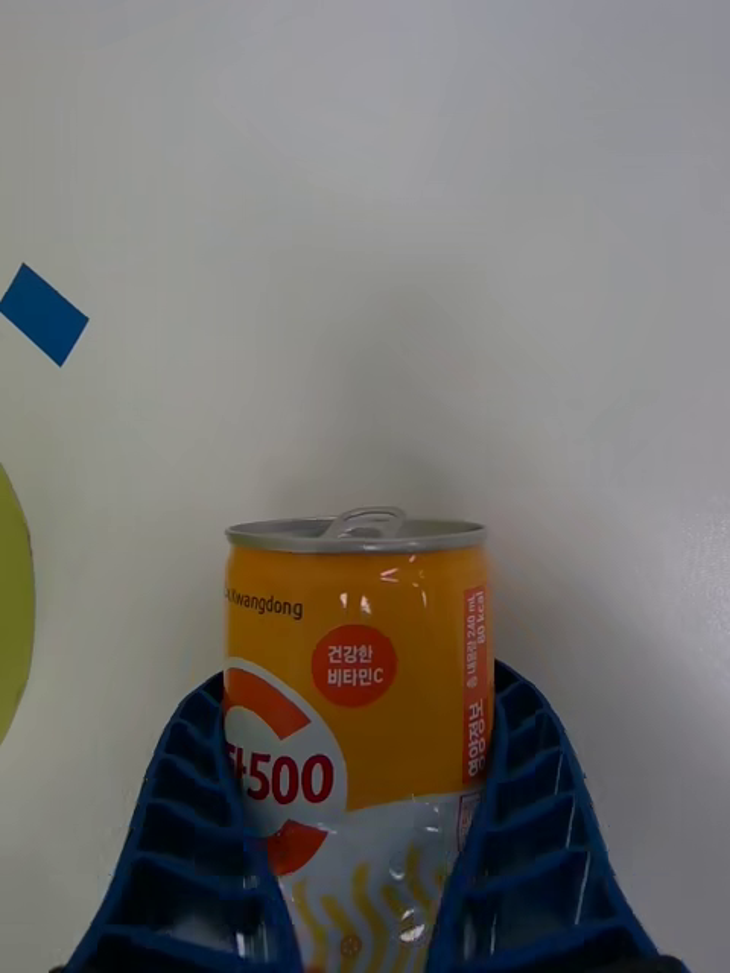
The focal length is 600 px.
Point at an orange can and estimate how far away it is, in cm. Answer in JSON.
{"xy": [356, 700], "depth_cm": 10.2}
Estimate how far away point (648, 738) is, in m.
0.133
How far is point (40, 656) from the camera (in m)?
0.192
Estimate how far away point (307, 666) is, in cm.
10.3
